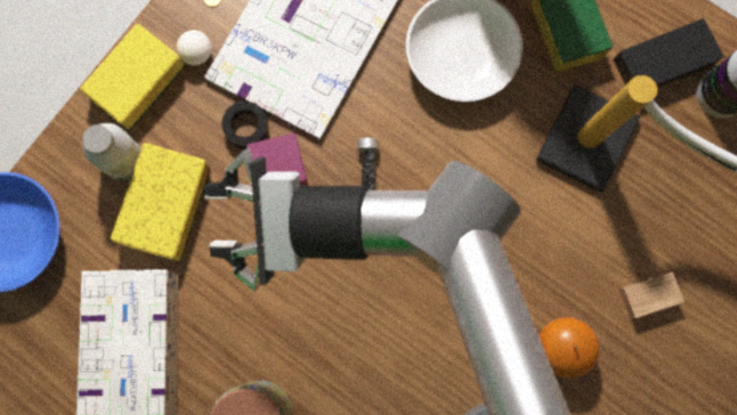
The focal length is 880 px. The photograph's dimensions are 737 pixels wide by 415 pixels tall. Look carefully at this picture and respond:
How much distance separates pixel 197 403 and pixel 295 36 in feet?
1.412

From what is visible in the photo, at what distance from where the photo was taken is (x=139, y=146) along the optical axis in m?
0.993

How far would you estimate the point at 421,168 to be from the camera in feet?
3.303

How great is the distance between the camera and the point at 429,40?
102.3 centimetres

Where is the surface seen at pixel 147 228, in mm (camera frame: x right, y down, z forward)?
(-243, 23, 952)

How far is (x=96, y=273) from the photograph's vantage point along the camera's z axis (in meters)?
0.918

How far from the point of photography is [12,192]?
98.1cm

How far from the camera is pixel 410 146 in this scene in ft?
3.315

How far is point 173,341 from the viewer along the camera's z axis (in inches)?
37.43

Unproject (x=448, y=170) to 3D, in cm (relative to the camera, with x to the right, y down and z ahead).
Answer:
(6.1, -2.8, 67.7)

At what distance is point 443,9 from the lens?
3.342ft

